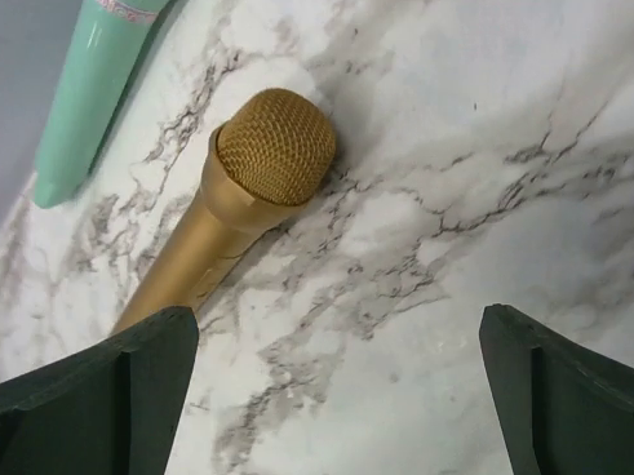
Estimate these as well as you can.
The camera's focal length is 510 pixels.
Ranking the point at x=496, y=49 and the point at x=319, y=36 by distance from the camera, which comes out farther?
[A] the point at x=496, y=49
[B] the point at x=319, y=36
B

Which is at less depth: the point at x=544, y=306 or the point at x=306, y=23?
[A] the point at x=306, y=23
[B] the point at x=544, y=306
B

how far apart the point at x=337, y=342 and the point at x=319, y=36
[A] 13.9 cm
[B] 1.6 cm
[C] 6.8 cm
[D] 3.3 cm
A

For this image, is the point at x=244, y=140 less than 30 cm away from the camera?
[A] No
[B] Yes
B

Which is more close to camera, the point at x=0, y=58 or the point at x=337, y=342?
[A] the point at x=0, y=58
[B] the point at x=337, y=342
B

